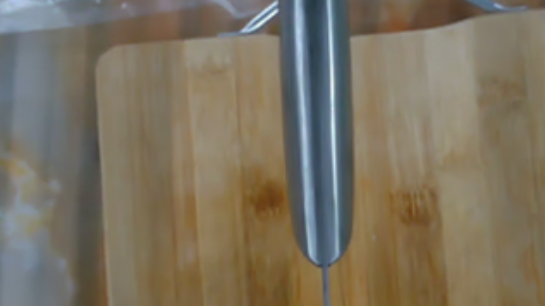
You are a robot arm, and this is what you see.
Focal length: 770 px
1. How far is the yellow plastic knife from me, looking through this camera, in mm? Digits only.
Not visible
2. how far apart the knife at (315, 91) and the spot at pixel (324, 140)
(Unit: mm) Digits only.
10
